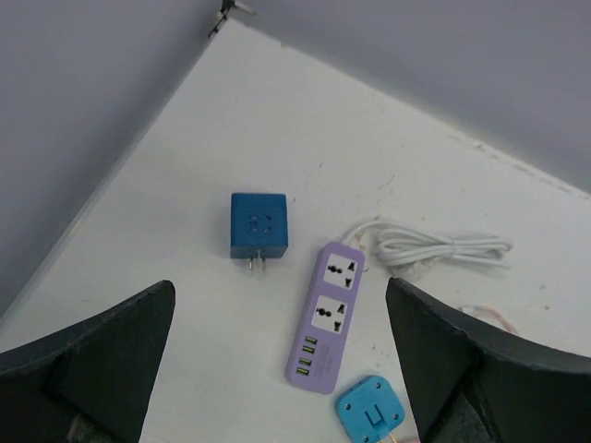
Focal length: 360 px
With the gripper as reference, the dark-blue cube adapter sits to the left.
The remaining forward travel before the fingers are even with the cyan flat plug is 2.1 centimeters.
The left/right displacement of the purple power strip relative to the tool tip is 3.9 centimeters right.
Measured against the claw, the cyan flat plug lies right.
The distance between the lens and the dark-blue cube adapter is 36.6 centimeters.
